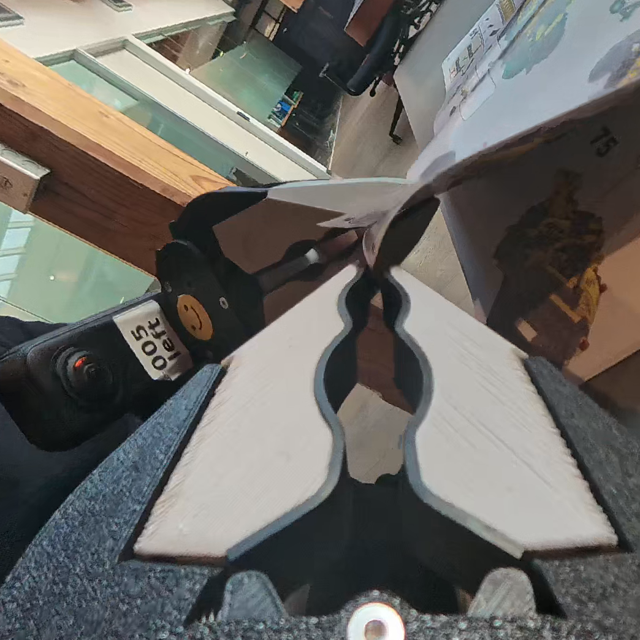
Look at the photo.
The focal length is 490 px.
What depth would a depth sensor at the camera report for pixel [350, 160]? [cm] Just the number.
468.5
Estimate depth: pixel [496, 390]. [cm] Just the number.
8.6
What's the distance from my viewpoint to pixel [358, 239]? [cm] Just the number.
18.5
Please report the distance between the lens and pixel [33, 252]. [cm] Just the number.
309.4
What's the range from the camera to pixel [510, 361]? [cm] Just the number.
9.2
Is pixel [141, 78] located more distant from the camera compared to pixel [489, 72]?
Yes
